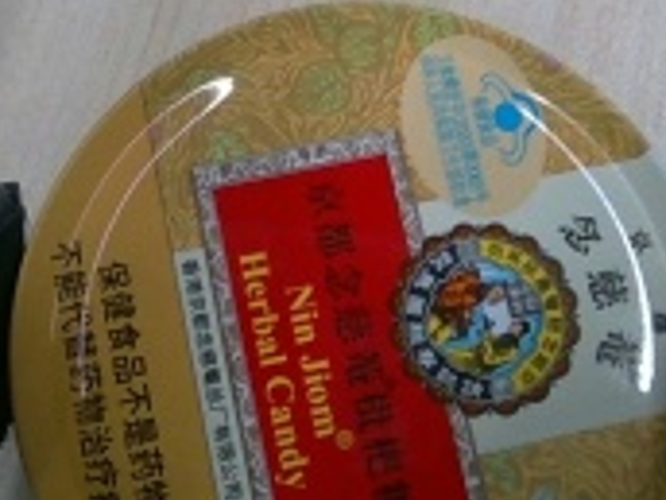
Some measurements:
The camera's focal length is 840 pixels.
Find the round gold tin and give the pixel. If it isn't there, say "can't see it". [369, 335]
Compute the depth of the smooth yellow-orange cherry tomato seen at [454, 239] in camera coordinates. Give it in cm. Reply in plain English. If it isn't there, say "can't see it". can't see it
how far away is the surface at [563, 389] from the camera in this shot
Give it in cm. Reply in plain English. Looking through the camera, the surface at [563, 389] is about 8.4 centimetres away.
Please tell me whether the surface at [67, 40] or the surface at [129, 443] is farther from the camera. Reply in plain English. Ranking the surface at [67, 40] and the surface at [129, 443] by depth, the farther comes out as the surface at [67, 40].
